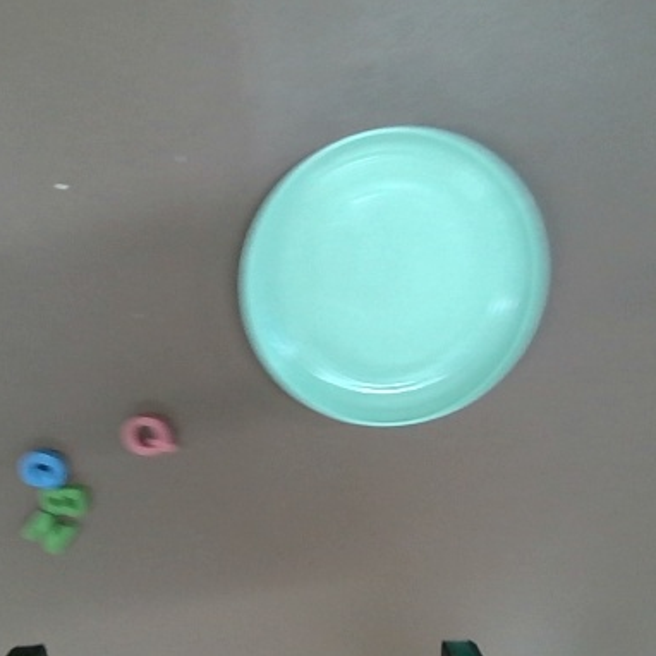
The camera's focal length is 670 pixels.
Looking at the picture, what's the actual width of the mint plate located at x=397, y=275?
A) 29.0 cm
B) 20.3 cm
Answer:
B
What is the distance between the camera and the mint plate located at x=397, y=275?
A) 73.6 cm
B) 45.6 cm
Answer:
B
